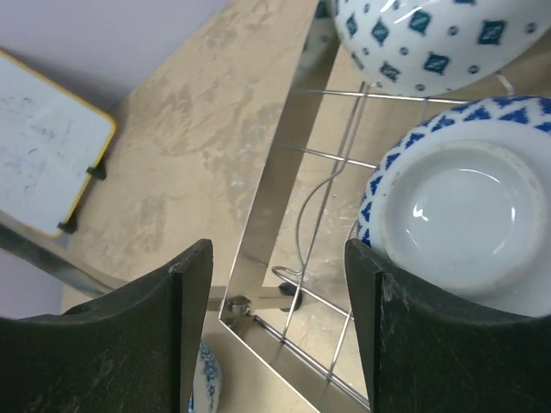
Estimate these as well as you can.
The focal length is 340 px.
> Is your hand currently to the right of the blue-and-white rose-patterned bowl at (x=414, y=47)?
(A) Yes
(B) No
B
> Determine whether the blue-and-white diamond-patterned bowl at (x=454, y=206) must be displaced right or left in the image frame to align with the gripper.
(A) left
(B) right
A
